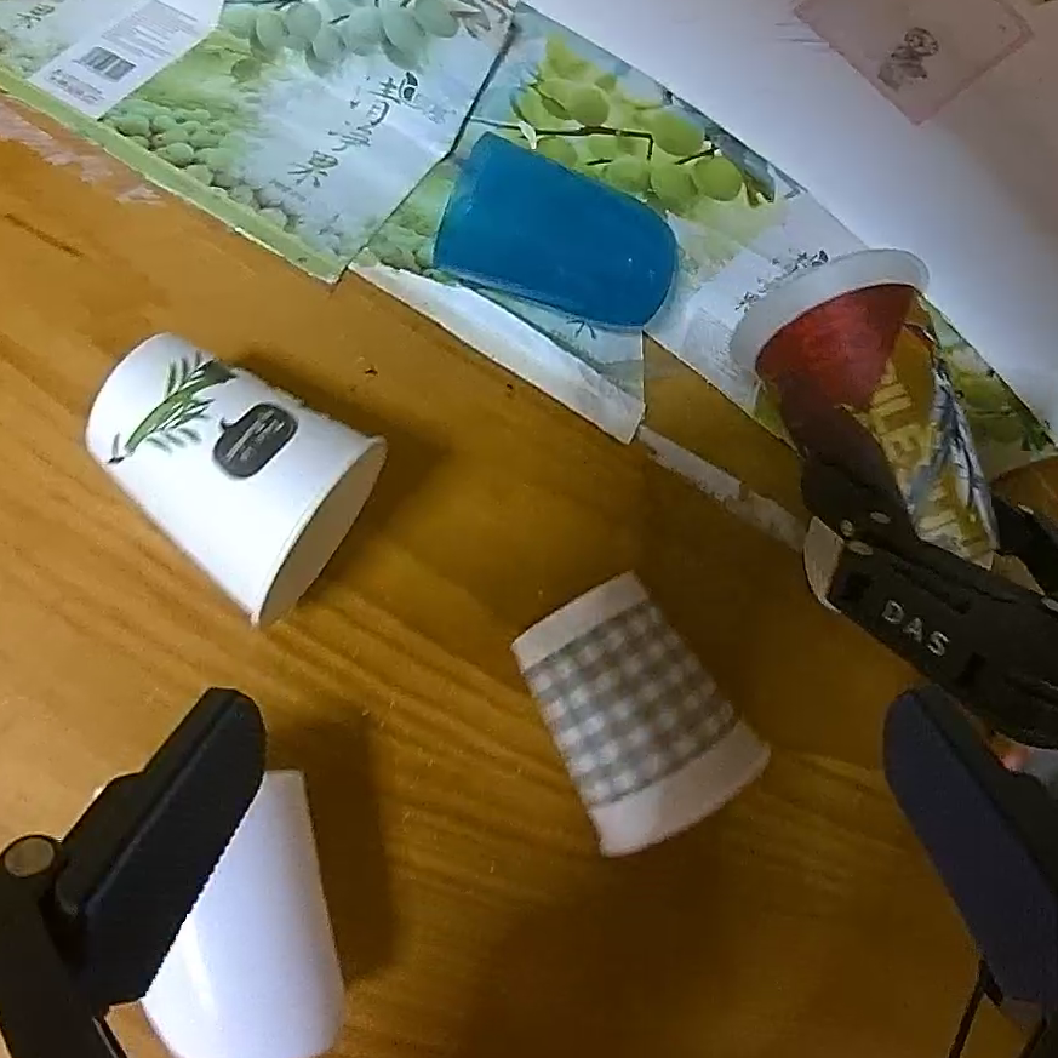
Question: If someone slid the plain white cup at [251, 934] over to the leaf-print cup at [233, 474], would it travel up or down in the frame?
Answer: Up.

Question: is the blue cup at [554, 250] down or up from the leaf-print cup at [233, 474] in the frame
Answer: Up.

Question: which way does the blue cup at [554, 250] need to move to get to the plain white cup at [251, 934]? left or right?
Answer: Left.

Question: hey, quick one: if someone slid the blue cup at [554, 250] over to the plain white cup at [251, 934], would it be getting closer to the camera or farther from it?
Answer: Closer.

